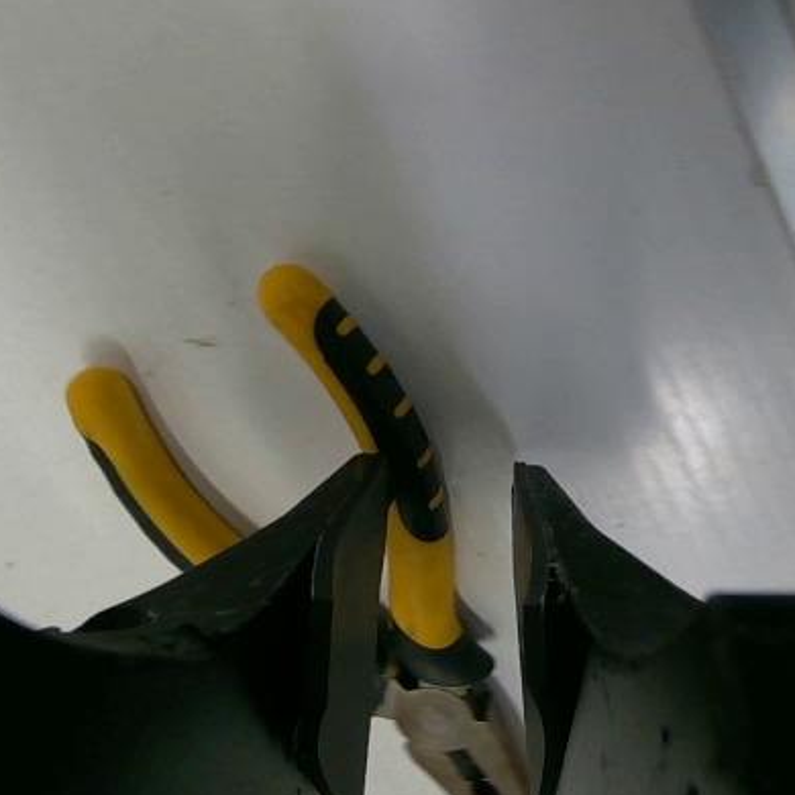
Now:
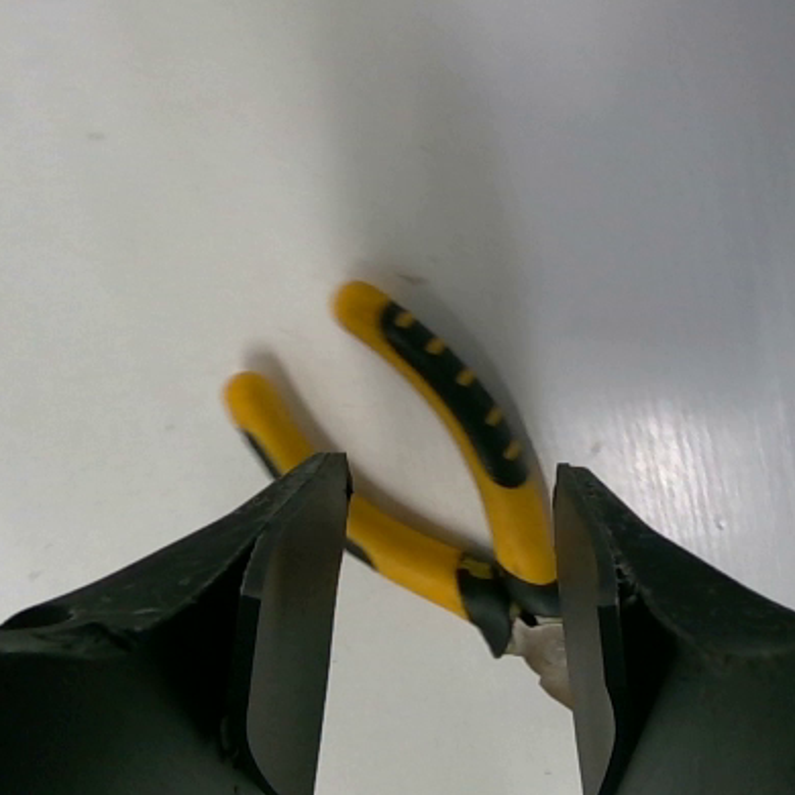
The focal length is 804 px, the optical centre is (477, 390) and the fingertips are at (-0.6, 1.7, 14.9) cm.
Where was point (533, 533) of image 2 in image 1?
[438, 592]
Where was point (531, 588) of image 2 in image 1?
[422, 650]
